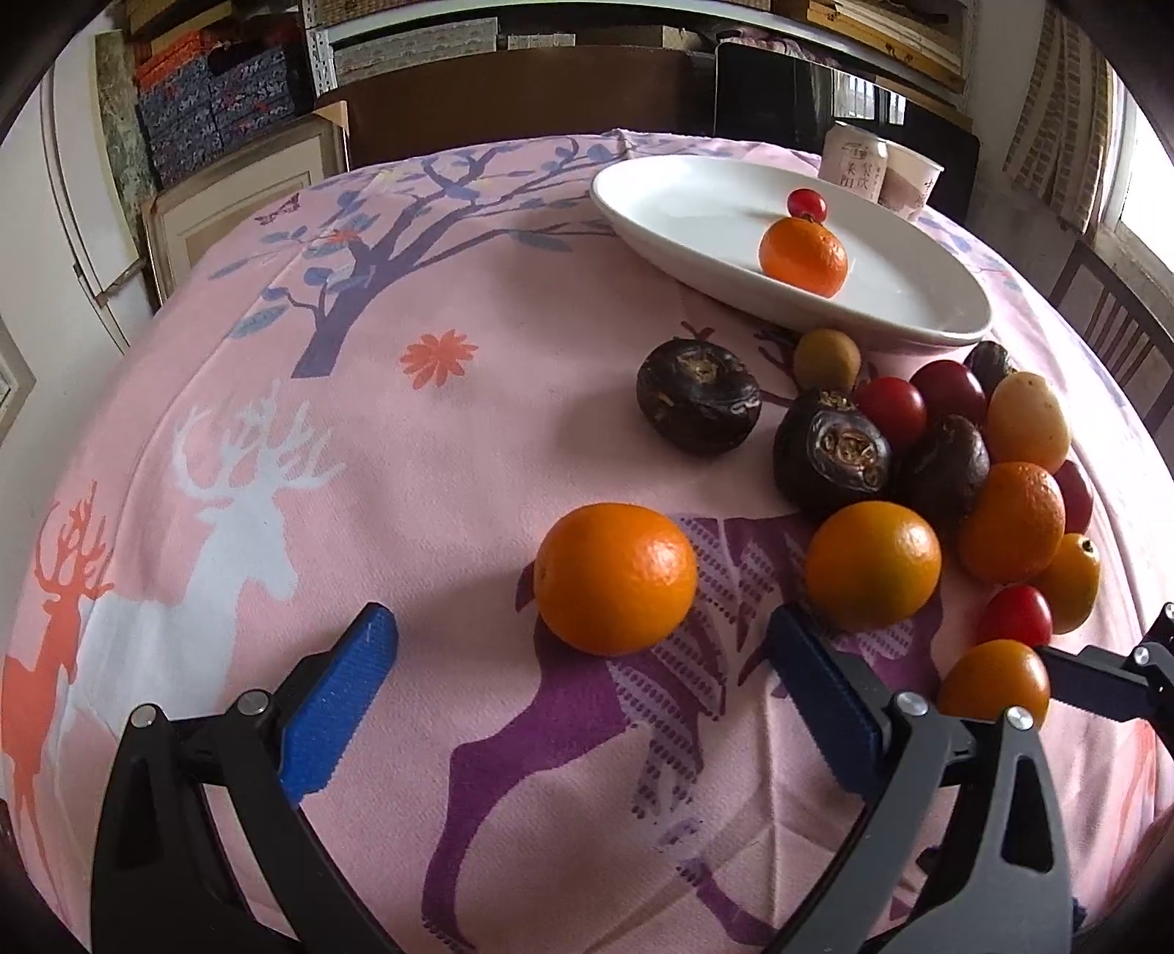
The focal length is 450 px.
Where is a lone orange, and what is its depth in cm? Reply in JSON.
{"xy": [616, 577], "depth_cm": 8.9}
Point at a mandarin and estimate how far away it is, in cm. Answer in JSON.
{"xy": [803, 257], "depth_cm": 16.8}
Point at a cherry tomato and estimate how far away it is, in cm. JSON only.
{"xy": [805, 201], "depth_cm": 24.4}
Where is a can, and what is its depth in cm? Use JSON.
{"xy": [851, 169], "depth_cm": 28.0}
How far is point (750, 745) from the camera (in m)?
0.093
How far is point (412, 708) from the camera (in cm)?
9.9
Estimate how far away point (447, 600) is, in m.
0.117
